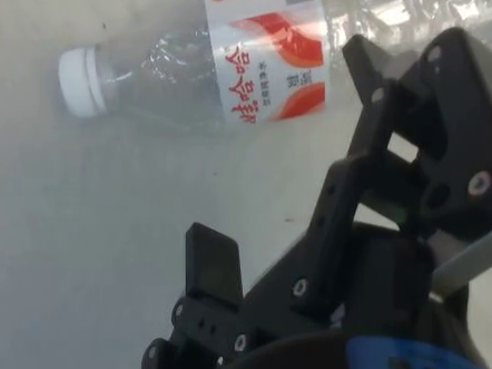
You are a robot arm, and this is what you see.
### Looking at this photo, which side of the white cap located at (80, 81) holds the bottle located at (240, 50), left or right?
right

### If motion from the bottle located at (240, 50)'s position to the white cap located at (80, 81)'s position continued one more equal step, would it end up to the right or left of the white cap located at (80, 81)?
left

